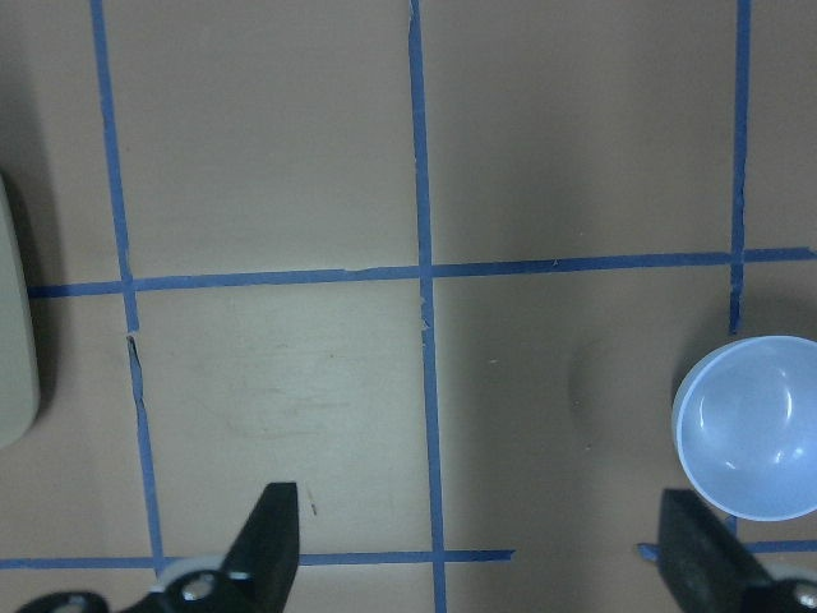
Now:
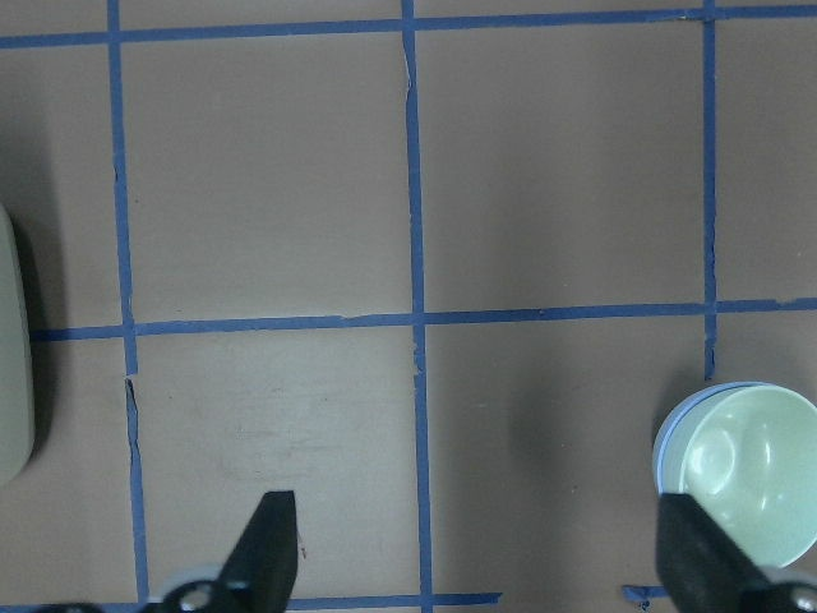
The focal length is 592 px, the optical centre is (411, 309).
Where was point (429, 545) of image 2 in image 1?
[439, 502]
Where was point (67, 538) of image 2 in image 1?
[77, 494]
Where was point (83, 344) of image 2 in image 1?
[82, 300]
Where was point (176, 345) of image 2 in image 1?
[177, 301]
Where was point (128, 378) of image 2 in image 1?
[130, 335]
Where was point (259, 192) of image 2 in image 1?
[256, 138]
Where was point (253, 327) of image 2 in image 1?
[254, 282]
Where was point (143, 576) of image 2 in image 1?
[156, 533]
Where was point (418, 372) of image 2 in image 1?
[425, 327]
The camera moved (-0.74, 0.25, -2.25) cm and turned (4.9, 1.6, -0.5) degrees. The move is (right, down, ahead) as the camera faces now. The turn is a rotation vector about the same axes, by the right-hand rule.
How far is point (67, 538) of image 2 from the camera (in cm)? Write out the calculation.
Same point in image 1: (77, 494)
Lens distortion: small
Without the rotation = (77, 494) rotated by (-4.9, -1.6, 0.5) degrees = (42, 552)
Disparity in x = 42 - 67 = -25 px
Pixels from centre = 42 - 411 = -369 px
Depth = (focal length * move right - pixels from centre * move ahead) / disparity = (592 * (-0.74) - (-369) * (-2.25)) / (-25) = (-438.08 - 830.25) / (-25) = -1268.33 / (-25) = 50.7 cm
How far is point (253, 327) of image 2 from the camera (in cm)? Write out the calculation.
Same point in image 1: (254, 282)
Lens distortion: small
Without the rotation = (254, 282) rotated by (-4.9, -1.6, 0.5) degrees = (236, 331)
Disparity in x = 236 - 253 = -17 px
Pixels from centre = 236 - 411 = -175 px
Depth = (focal length * move right - pixels from centre * move ahead) / disparity = (592 * (-0.74) - (-175) * (-2.25)) / (-17) = (-438.08 - 393.75) / (-17) = -831.83 / (-17) = 48.9 cm
